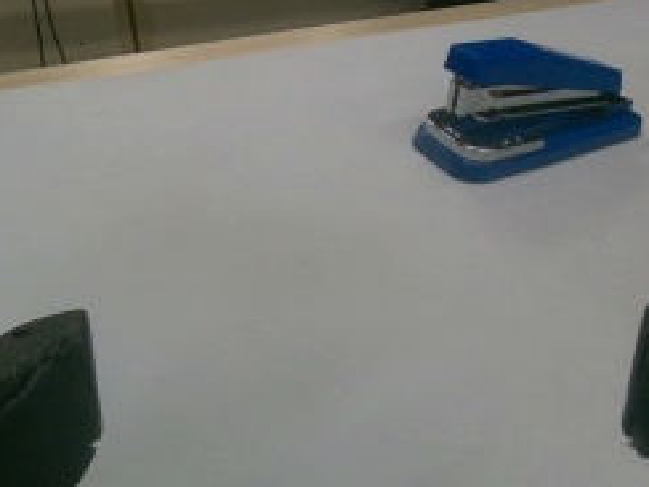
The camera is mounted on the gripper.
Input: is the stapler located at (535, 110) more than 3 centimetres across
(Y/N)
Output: Y
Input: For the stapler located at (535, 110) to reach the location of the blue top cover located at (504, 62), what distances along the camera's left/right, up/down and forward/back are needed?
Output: 2.7 centimetres to the left, 1.4 centimetres up and 2.9 centimetres back
